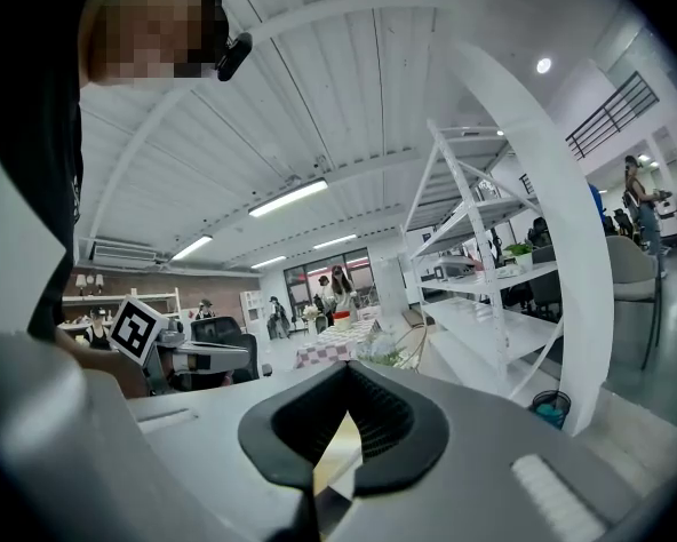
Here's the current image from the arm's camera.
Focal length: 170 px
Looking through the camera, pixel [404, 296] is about 502 cm away.
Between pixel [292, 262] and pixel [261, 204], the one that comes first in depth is pixel [261, 204].
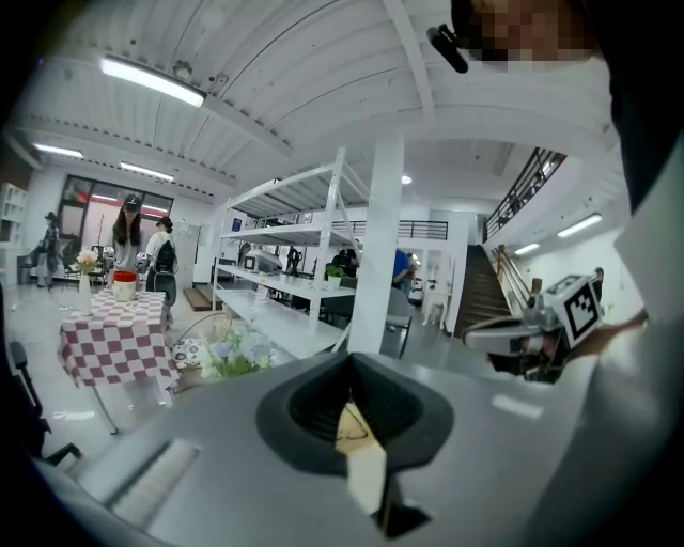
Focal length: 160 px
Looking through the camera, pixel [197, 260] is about 360 cm away.
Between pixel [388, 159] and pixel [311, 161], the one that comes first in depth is pixel [388, 159].
